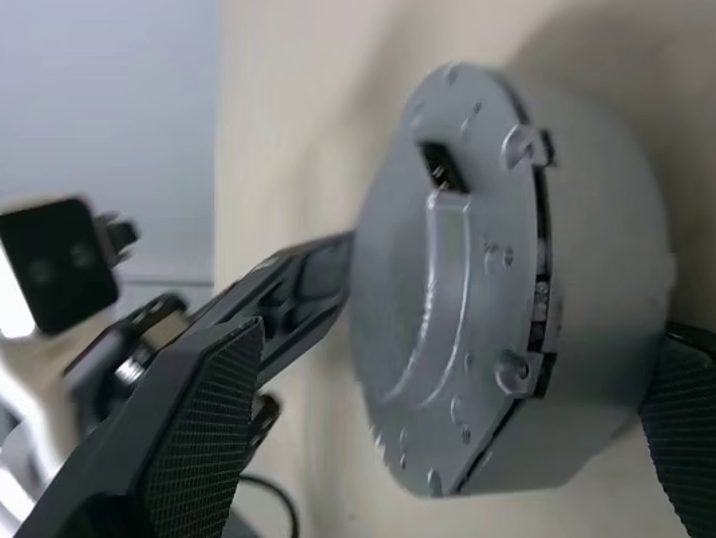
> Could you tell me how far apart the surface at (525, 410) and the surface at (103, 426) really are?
~2.2 inches.
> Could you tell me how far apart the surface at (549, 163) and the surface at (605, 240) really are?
~0.6 inches.
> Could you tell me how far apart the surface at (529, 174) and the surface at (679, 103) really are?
~1.8 inches.
